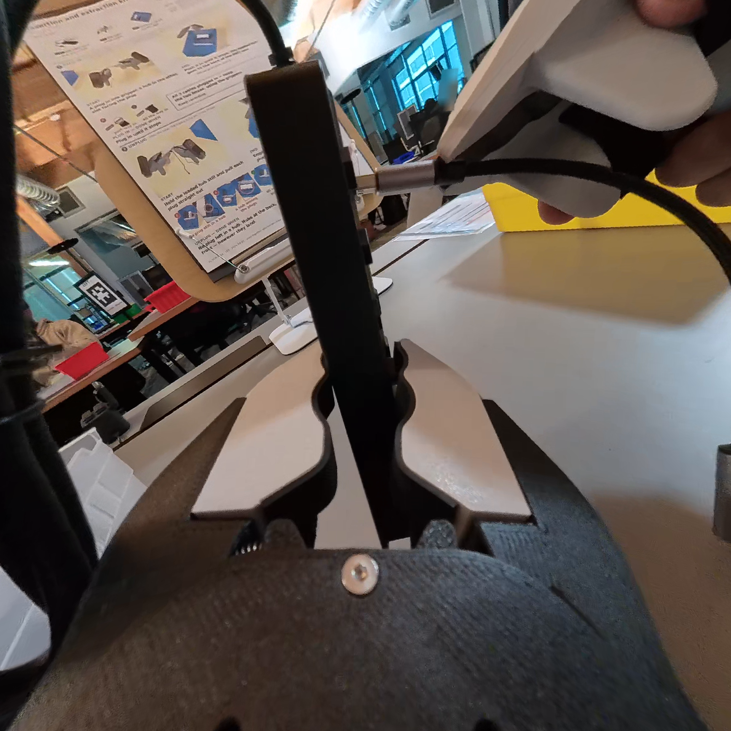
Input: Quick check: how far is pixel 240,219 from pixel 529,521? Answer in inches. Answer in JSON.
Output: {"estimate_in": 17.8}
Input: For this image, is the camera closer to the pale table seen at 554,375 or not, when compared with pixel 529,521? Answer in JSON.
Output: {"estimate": false}
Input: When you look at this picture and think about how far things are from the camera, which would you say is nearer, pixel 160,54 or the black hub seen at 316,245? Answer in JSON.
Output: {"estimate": "black hub seen at 316,245"}
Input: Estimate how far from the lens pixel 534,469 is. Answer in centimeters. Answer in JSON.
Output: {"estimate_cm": 7.2}
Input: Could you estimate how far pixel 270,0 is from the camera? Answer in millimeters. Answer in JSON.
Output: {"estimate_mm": 3571}
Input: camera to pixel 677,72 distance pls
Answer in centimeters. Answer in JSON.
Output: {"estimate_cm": 8.4}
